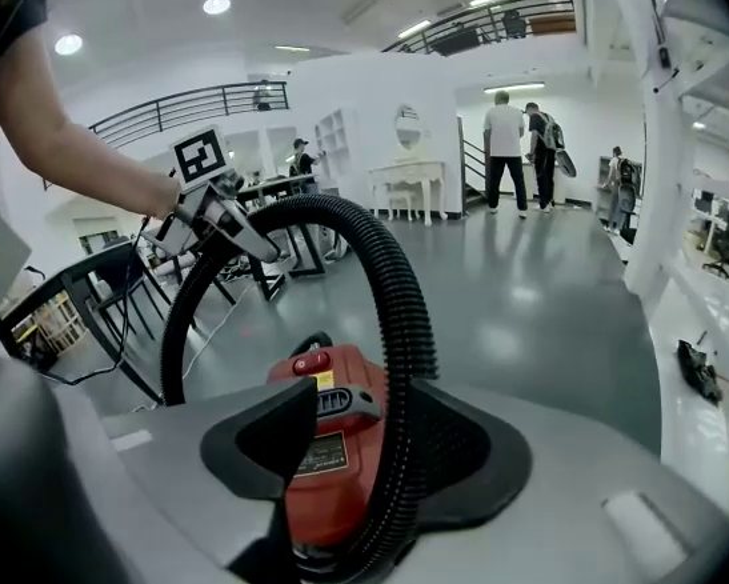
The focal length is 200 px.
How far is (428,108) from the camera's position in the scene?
188.9 cm

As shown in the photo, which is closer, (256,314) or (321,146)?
(256,314)

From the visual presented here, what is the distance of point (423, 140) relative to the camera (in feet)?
7.111

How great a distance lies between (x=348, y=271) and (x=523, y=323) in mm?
1200

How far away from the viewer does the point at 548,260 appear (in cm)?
121.8

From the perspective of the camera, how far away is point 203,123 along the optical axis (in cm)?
273.7

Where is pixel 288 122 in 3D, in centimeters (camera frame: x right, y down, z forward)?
(-184.0, -409.4, 376.8)

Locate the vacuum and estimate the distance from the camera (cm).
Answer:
(331, 424), 18.0 cm

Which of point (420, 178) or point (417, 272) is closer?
point (417, 272)

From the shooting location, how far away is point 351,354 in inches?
12.20

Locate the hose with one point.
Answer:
(396, 292)

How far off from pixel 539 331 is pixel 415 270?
86.8cm

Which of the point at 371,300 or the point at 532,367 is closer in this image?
the point at 532,367

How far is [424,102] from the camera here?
186.6 cm

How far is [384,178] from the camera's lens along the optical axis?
2417 mm

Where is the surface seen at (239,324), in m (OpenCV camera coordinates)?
(-0.796, 0.216, 1.162)

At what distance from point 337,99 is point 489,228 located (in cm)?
331.4

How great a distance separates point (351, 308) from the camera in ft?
3.755

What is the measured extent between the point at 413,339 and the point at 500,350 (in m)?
0.822
